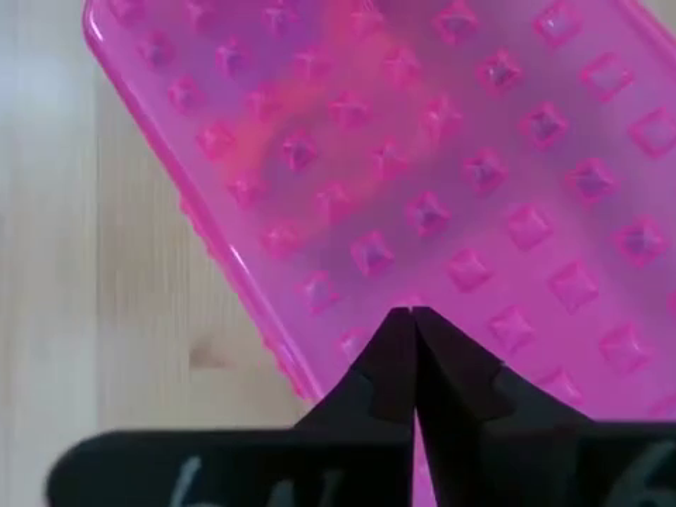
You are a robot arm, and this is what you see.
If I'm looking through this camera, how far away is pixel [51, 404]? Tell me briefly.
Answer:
Around 211 mm.
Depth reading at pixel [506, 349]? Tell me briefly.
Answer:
Approximately 137 mm.
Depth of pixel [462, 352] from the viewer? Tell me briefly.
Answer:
It's 79 mm away.
